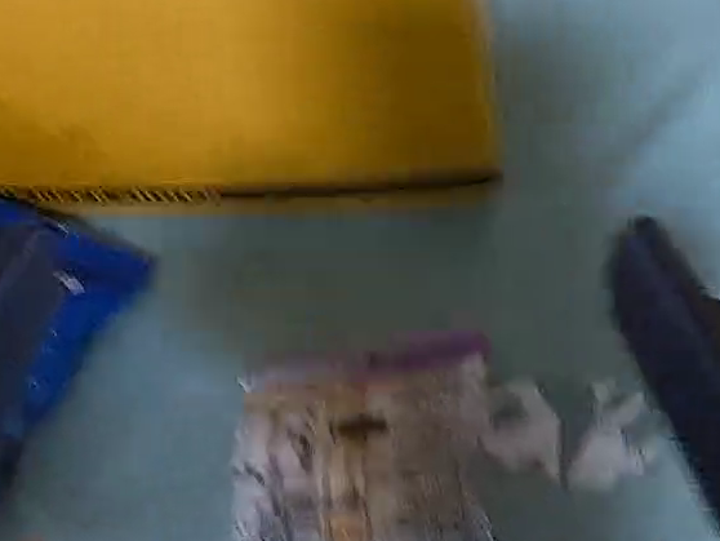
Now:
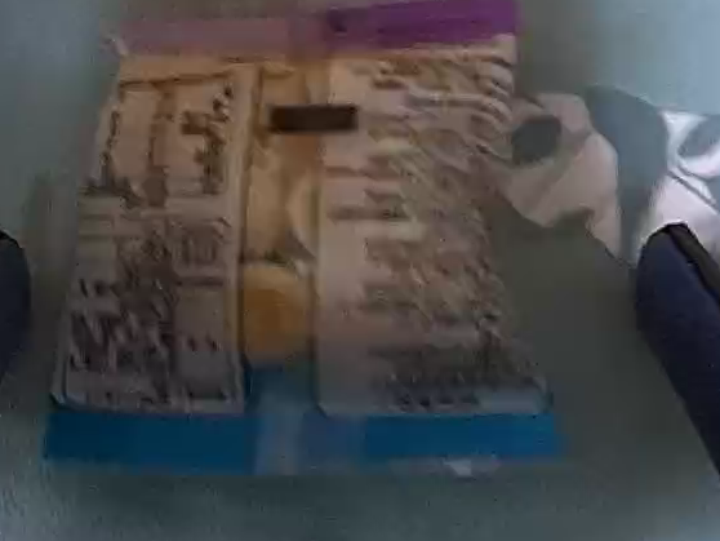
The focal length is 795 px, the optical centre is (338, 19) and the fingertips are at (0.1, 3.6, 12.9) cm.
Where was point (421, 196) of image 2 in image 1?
[426, 462]
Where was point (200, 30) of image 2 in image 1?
[291, 370]
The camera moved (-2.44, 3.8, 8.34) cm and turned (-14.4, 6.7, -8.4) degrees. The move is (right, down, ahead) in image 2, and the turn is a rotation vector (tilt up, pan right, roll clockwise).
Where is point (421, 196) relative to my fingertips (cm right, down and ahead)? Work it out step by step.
Same point in image 1: (426, 462)
Lens distortion: large, but it has little effect on this depth
Corrected for the turn = (426, 462) rotated by (14.4, -6.7, 8.4) degrees = (283, 229)
Disparity in x = 283 - 421 = -138 px
Pixels from centre = 283 - 338 = -55 px
Depth = (focal length * move right - pixels from centre * move ahead) / disparity = (795 * (-2.44) - (-55) * 8.34) / (-138) = (-1939.8 - (-458.7)) / (-138) = -1481.1 / (-138) = 10.7 cm
Right of the camera = (x - centre x) * depth / focal length = (421 - 338) * 10.7 / 795 = 1.1 cm
Down from the camera = (y - centre y) * depth / focal length = (196 - 19) * 10.7 / 795 = 2.4 cm
Offset = (right, down, depth) - fingertips = (1.1, 2.4, 10.7) - (0.1, 3.6, 12.9) = (1.0, -1.2, -2.2) cm
Would the fingertips close on that exact spot? maybe
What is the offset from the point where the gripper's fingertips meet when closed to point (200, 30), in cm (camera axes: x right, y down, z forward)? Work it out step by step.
Same point in image 1: (291, 370)
Lens distortion: too large to triangulate
Estimated depth ~ 13.7 cm
Right of the camera = (x - centre x) * depth / focal length = (200 - 338) * 13.7 / 795 = -2.4 cm
Down from the camera = (y - centre y) * depth / focal length = (30 - 19) * 13.7 / 795 = 0.2 cm
Offset = (right, down, depth) - fingertips = (-2.4, 0.2, 13.7) - (0.1, 3.6, 12.9) = (-2.5, -3.4, 0.8) cm
Would the fingertips close on that exact spot? no
